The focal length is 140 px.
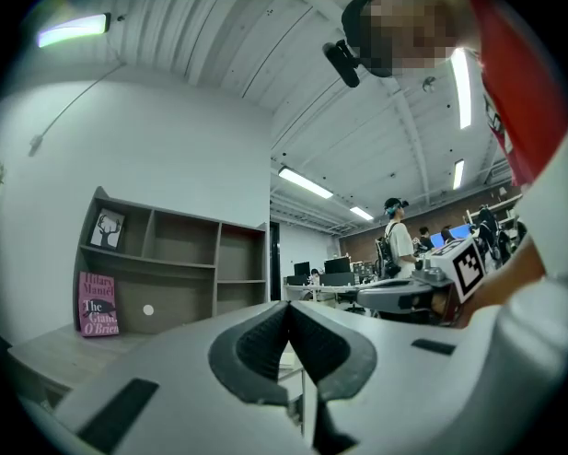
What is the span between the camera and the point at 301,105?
4.711 ft

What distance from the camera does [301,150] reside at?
2.140m

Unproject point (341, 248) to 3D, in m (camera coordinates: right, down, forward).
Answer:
(2.341, 0.831, 5.270)

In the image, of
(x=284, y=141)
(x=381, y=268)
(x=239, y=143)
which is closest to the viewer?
(x=239, y=143)

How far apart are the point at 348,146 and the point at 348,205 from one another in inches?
74.85

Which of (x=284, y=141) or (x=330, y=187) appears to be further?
(x=330, y=187)

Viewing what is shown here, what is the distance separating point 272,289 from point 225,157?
3479mm

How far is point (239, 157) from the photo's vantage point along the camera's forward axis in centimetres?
100.4

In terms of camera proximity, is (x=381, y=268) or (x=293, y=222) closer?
(x=381, y=268)

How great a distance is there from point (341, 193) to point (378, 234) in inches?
92.88

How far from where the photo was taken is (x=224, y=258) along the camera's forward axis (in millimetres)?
716

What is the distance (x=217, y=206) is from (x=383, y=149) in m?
2.760

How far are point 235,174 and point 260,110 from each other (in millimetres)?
1191

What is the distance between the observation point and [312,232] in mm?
5011

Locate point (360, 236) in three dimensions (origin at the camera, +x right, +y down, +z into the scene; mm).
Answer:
(2840, 315, 4726)

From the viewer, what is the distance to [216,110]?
1004 millimetres

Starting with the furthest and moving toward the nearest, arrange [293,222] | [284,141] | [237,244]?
[293,222] → [284,141] → [237,244]

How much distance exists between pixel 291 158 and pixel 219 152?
1661 mm

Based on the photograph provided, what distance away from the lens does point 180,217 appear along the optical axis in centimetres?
55.7

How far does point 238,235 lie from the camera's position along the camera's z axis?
0.808m

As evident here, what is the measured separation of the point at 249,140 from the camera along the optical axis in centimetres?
113.2

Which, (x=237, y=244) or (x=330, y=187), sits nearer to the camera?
(x=237, y=244)

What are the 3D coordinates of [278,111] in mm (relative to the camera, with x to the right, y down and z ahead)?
(-74, -1535, 1525)
